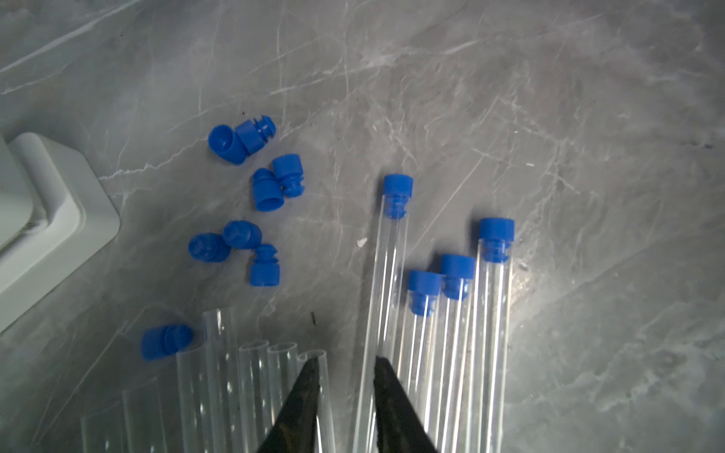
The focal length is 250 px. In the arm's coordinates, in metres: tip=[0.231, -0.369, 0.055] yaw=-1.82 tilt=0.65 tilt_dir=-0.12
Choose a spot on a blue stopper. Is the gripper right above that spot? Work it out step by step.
Blue stopper: pixel (288, 164)
Where the gripper would land: (359, 342)
Gap right in the picture ≈ -0.036 m
Gap up in the picture ≈ 0.089 m
Picture right, in the arm's axes = (cos(yaw), sin(yaw)) = (cos(-1.82), sin(-1.82)) = (-0.247, -0.969)
Picture up, in the arm's axes = (-sin(yaw), cos(yaw)) = (0.969, -0.247)
Move = gap right · picture right + gap up · picture up = -0.036 · (-0.247, -0.969) + 0.089 · (0.969, -0.247) = (0.095, 0.013) m
Target = tip + move = (0.231, -0.369) + (0.095, 0.013) = (0.326, -0.356) m
Distance to move = √(0.095² + 0.013²) = 0.096 m
Lined up (within 0.02 m)? 0.096 ≥ 0.02, so no
